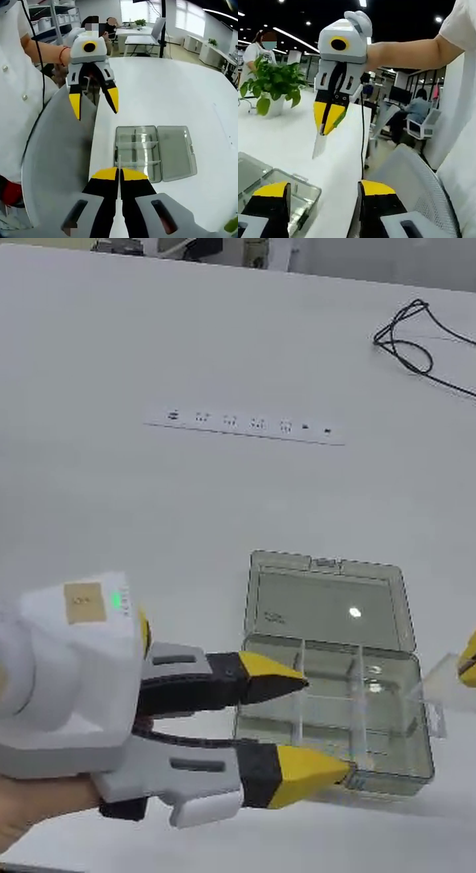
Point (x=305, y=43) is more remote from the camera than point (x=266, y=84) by 415.8 cm.
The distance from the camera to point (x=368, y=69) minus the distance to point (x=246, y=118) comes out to -24.6 cm.
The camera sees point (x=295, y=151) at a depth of 42.4 cm.
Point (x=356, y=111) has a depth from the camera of 140.0 cm.
